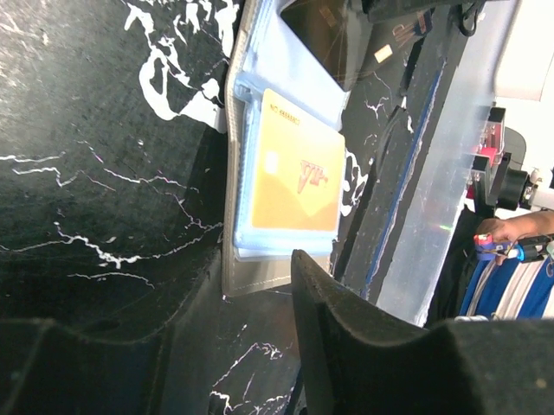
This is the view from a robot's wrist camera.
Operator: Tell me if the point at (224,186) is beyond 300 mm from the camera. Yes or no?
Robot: no
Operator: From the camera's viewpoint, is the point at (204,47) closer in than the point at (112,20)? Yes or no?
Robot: no
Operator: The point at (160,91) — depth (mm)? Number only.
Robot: 121
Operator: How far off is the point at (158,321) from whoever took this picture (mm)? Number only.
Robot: 76
